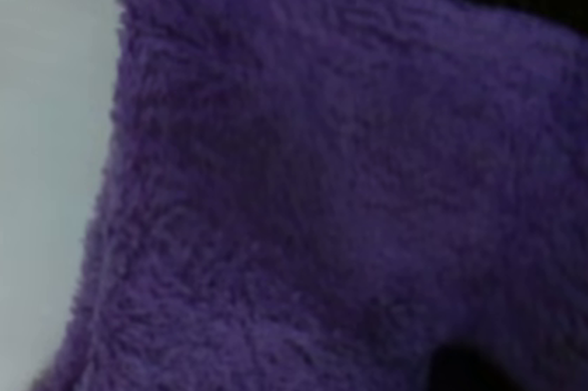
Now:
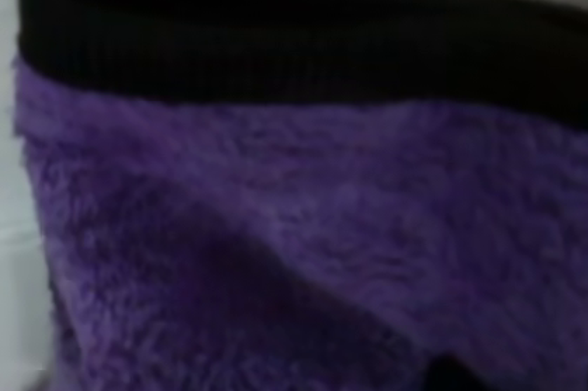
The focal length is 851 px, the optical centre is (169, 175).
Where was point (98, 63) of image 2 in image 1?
moved
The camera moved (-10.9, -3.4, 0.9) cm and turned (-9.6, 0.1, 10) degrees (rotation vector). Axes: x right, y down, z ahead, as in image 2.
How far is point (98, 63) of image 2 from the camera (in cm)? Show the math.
Match in image 1: it moved, so can't triangulate
Depth ≈ 10.7 cm
